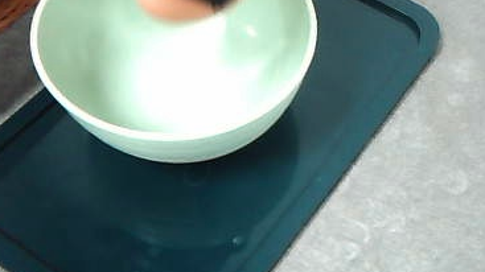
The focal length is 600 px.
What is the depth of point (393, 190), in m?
0.32
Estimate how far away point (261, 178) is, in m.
0.32
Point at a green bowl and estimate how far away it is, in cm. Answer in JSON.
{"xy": [168, 91], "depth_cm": 32.7}
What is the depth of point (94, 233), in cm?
29.7
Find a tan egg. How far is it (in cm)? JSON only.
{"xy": [165, 1], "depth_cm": 23.9}
